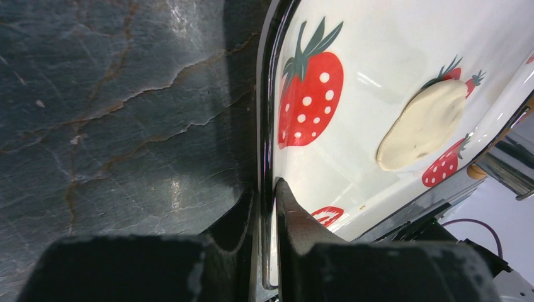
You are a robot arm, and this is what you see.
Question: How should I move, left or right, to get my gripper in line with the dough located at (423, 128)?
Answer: right

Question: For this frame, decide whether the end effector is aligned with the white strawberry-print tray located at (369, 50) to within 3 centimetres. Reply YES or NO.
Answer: NO

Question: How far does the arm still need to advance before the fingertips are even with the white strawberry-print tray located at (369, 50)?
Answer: 4 centimetres

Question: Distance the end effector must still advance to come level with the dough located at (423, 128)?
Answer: 7 centimetres

